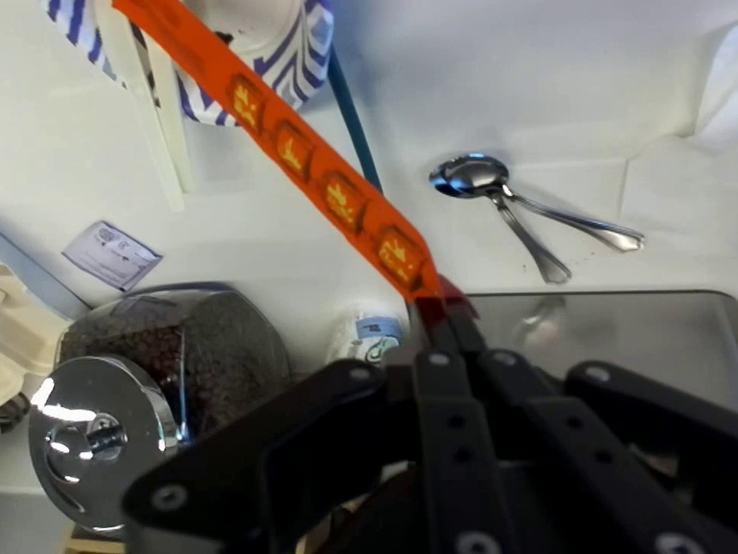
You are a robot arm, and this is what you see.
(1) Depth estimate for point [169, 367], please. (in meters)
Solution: I'd say 0.419 m.
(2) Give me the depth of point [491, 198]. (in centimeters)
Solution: Its depth is about 38.3 cm.
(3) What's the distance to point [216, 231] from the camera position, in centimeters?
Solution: 44.1 cm from the camera.
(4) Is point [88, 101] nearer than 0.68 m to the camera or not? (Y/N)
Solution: Y
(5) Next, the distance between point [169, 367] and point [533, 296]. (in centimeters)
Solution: About 29.5 cm.
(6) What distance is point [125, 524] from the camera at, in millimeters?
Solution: I'd estimate 78 mm.
